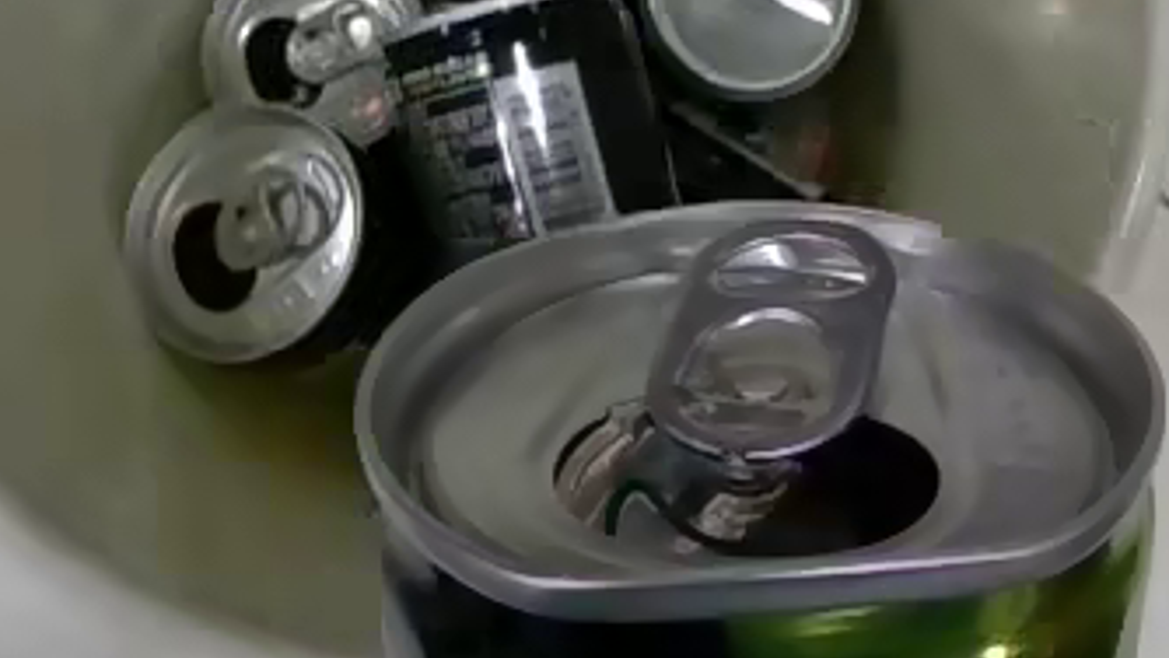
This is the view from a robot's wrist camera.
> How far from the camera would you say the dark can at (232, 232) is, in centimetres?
27.6 centimetres
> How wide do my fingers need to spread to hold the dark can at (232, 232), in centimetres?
4.9 centimetres
